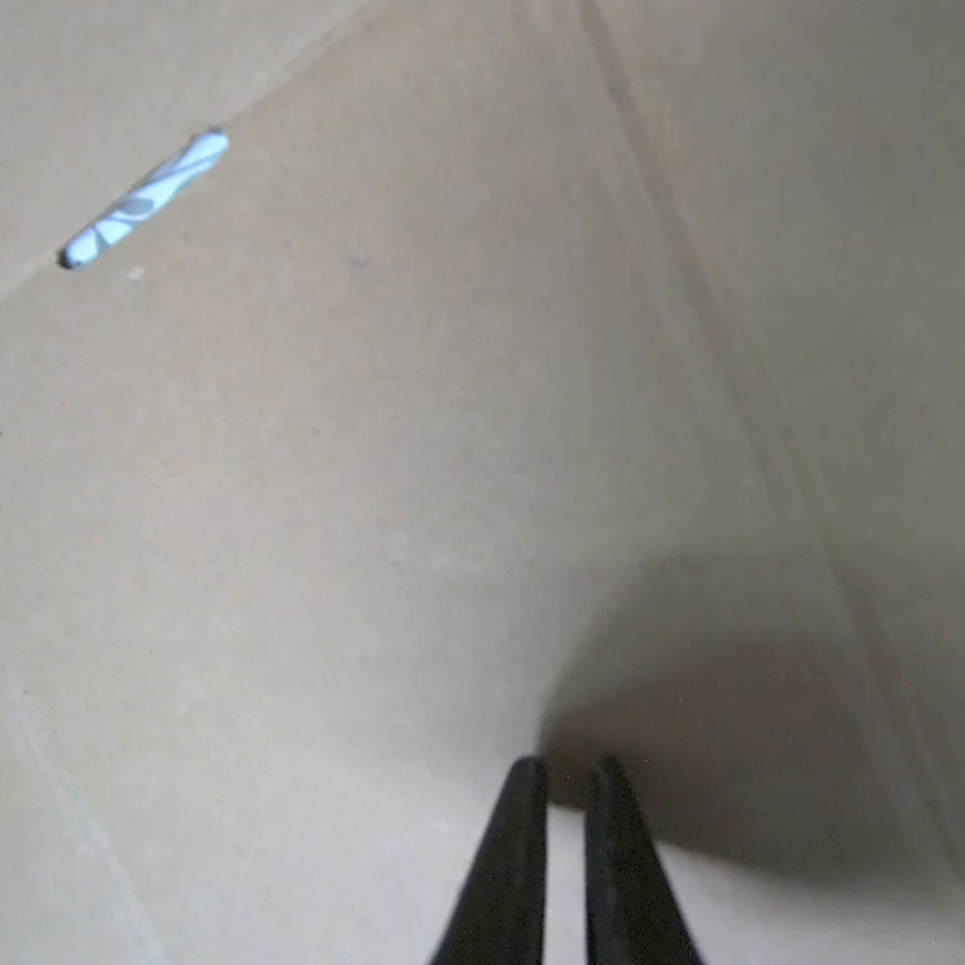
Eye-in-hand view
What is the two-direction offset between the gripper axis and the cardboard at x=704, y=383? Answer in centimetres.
To line the gripper up with the cardboard at x=704, y=383 in its own frame, it should move 1.7 centimetres to the right and 5.6 centimetres up.

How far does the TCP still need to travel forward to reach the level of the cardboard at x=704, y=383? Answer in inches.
Roughly 0.6 inches ahead of the tips.

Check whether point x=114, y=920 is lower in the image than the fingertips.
Yes.

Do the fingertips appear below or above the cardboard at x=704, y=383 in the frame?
The fingertips appear below the cardboard at x=704, y=383 in the frame.

